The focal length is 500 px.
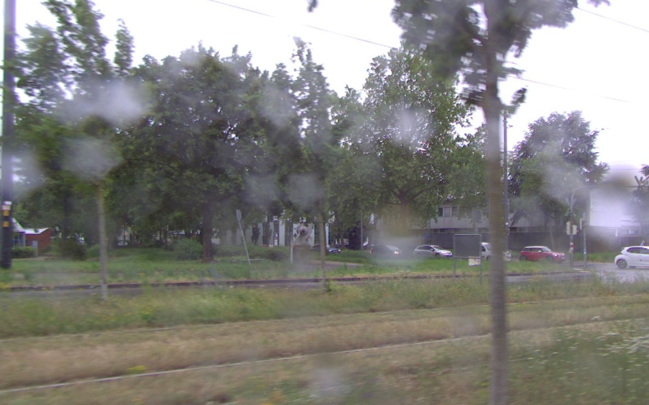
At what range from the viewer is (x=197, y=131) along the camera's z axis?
87.0ft

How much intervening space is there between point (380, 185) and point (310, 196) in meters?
30.9

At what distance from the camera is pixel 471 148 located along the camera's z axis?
42.9 metres

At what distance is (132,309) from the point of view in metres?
9.30

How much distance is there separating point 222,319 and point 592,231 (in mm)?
66346

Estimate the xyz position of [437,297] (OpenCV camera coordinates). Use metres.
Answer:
(2.86, 2.30, 12.45)

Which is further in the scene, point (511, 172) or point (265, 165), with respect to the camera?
point (511, 172)

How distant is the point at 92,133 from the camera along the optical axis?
34.0 feet

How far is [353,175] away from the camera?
41791 mm

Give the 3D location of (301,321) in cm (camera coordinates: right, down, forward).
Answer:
(-41, 205, 885)

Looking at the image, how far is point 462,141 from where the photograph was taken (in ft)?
138

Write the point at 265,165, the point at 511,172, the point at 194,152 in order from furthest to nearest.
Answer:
the point at 511,172, the point at 265,165, the point at 194,152

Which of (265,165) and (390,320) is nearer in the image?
(390,320)

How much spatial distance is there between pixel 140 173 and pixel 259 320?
21.7m

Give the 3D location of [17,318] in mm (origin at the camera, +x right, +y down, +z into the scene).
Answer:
(-5061, 1853, 8355)

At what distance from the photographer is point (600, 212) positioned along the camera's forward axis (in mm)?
66198

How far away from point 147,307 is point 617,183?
7477cm

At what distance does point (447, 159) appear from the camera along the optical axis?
43821 millimetres

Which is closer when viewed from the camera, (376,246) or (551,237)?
(376,246)

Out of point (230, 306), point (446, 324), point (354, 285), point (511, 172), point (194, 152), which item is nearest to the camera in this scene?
point (446, 324)

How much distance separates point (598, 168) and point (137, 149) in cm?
5667

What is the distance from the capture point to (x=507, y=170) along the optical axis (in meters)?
67.8

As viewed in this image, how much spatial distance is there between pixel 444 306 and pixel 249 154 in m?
19.6
